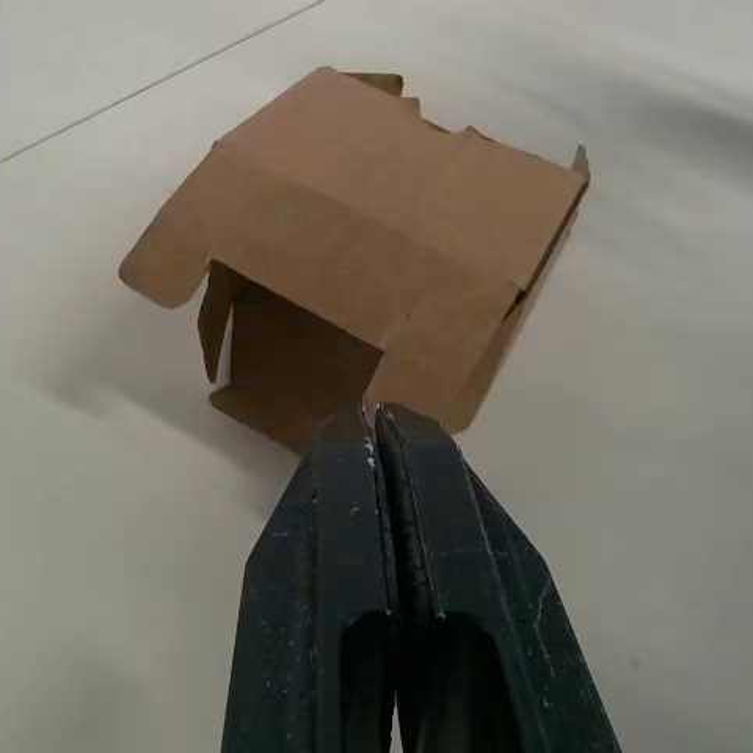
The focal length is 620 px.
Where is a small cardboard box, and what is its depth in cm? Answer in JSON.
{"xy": [372, 243], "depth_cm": 16.4}
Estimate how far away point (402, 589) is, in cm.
6.2
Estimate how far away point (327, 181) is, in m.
0.178
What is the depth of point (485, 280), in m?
0.158
